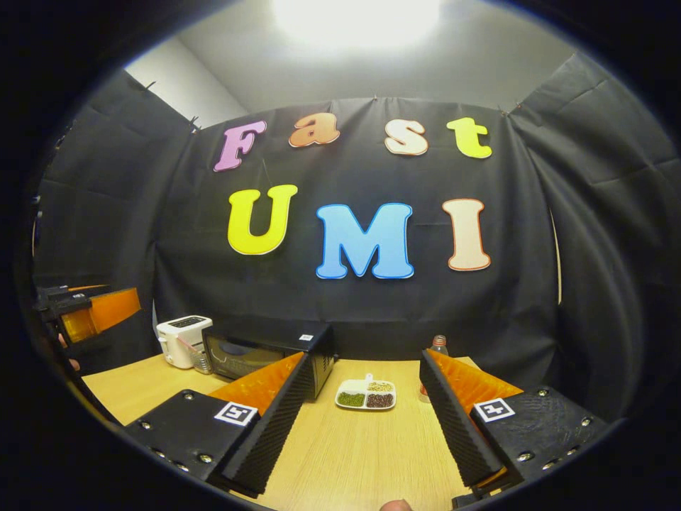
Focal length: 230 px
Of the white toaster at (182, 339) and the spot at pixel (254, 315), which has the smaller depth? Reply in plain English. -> Looking at the white toaster at (182, 339) and the spot at pixel (254, 315), what sits nearer the lens is the white toaster at (182, 339).
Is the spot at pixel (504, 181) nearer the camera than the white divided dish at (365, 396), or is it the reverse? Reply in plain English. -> Of the spot at pixel (504, 181) and the white divided dish at (365, 396), the lower depth value goes to the white divided dish at (365, 396).
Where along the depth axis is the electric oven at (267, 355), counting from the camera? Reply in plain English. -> The camera sees the electric oven at (267, 355) at a depth of 48.8 centimetres.
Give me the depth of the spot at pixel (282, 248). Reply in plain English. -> The spot at pixel (282, 248) is at a depth of 84.5 centimetres.
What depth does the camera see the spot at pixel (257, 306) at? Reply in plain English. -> Looking through the camera, the spot at pixel (257, 306) is about 84.4 centimetres away.
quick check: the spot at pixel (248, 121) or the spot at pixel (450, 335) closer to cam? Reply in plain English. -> The spot at pixel (248, 121) and the spot at pixel (450, 335) differ in depth, and the closer of them is the spot at pixel (450, 335).
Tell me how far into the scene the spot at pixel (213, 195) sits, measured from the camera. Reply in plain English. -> The depth of the spot at pixel (213, 195) is 93.1 centimetres.
